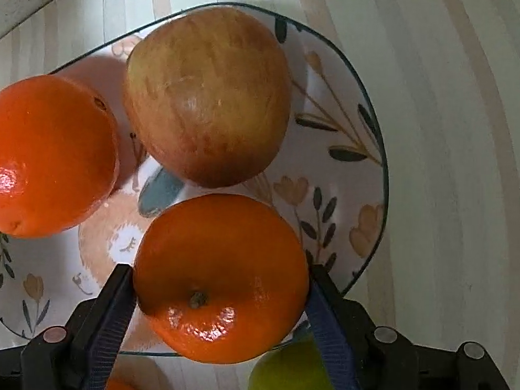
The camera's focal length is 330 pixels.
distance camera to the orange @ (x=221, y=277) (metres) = 0.09
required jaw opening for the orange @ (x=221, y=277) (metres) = 0.05
